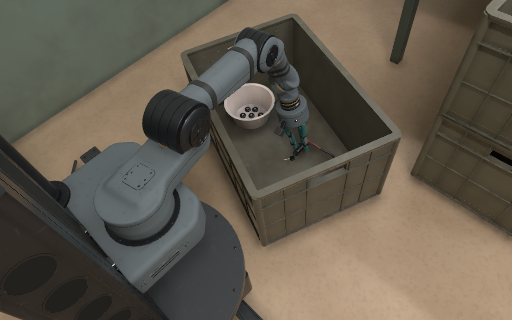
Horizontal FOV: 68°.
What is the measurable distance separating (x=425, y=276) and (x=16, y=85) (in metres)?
1.583

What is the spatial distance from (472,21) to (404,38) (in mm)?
486

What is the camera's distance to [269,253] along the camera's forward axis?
3.910 ft

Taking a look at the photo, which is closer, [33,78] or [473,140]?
[473,140]

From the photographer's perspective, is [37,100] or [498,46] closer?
[498,46]

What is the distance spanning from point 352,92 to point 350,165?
0.832 feet

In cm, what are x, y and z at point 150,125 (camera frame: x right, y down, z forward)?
(-19.6, -6.4, 70.0)

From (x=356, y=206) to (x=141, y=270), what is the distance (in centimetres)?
79.1

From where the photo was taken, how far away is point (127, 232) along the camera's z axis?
681 millimetres

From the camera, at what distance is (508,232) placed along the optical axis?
3.745ft

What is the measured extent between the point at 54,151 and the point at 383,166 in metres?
1.251

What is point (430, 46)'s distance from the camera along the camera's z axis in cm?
166.6

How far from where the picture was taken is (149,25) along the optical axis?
1.731 meters

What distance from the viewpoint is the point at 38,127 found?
159.7cm

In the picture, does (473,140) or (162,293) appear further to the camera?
(473,140)

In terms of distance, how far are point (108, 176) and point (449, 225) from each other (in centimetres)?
102.5

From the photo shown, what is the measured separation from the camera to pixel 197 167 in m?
1.406

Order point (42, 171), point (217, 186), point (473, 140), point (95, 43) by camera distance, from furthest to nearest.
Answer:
point (95, 43) > point (42, 171) > point (217, 186) > point (473, 140)

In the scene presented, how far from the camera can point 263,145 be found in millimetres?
1389

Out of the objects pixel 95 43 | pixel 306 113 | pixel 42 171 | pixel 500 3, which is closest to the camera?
pixel 500 3

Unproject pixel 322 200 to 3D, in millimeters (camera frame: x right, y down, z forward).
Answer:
(198, 121, 1124)

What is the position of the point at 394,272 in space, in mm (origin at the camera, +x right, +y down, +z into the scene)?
(413, 335, 1124)

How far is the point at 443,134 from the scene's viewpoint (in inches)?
42.50
